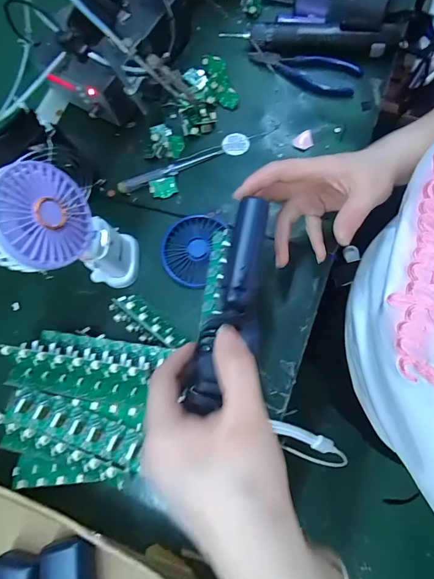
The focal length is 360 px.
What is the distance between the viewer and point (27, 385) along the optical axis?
0.40 m

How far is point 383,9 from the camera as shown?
0.43 meters

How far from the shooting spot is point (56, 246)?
0.32 metres

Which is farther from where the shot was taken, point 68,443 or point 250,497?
point 68,443

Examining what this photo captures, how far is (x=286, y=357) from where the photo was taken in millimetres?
403

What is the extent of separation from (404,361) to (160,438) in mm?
164

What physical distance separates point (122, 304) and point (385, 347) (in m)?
0.28

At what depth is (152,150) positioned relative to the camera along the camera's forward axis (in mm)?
462

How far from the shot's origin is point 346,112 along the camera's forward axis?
45.1 centimetres

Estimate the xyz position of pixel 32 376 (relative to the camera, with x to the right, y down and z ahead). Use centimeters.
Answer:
(-18.8, 8.8, 40.5)

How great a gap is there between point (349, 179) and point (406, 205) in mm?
52

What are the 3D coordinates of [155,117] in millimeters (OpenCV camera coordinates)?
(-80, -226, 466)

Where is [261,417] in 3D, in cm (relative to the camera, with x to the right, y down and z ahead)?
(2.6, 7.2, 21.2)

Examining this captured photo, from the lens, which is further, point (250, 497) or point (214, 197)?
point (214, 197)

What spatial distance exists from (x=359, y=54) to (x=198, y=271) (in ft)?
1.19

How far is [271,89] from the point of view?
1.546ft

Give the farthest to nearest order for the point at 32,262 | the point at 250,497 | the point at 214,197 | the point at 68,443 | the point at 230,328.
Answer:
the point at 214,197, the point at 68,443, the point at 32,262, the point at 230,328, the point at 250,497

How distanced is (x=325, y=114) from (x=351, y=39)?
104 millimetres

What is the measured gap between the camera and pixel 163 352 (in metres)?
0.39

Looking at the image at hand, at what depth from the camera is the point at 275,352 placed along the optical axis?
407 mm

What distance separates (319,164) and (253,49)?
0.28m

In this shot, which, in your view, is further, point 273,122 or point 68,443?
point 273,122

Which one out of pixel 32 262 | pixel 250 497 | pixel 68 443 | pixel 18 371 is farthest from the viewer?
pixel 18 371
